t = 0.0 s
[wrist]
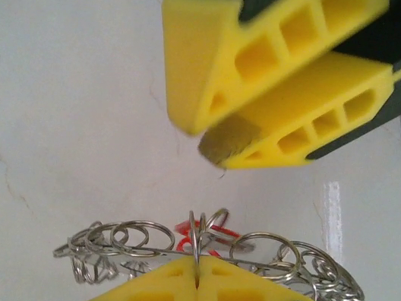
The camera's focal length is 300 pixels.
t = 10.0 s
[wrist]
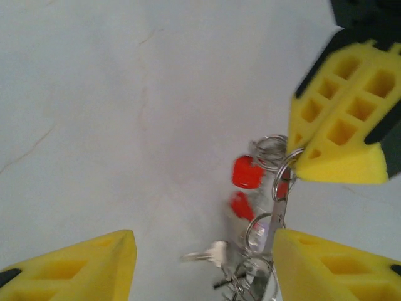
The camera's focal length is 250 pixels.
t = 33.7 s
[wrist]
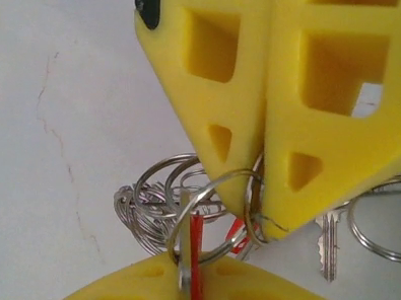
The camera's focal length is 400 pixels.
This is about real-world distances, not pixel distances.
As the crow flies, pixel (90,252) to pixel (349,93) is 23.0 cm.
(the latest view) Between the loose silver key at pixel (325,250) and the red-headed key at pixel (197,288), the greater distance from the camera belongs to the loose silver key.
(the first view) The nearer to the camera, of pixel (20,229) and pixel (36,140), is pixel (20,229).
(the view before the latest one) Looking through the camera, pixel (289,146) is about 12.5 cm away.
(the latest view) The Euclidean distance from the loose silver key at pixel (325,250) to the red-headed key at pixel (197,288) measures 14.0 cm.
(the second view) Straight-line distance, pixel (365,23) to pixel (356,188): 24.3 cm.
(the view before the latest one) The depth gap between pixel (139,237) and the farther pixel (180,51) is 13.6 cm.
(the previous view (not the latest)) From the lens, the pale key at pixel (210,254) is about 24.3 cm away.
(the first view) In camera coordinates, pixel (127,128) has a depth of 30.5 cm.
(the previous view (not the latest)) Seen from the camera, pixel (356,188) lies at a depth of 29.9 cm.
